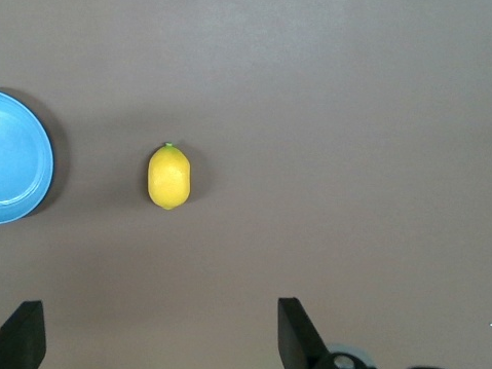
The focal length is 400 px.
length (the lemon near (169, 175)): 9.3cm
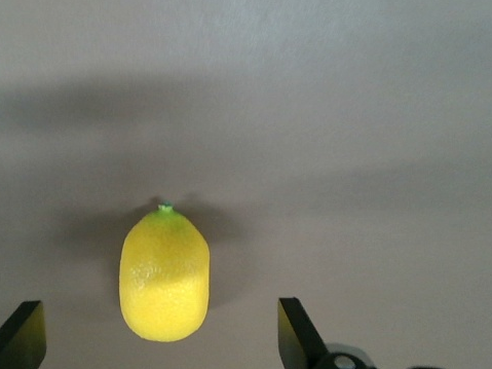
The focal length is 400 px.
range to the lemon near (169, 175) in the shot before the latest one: 52.9cm
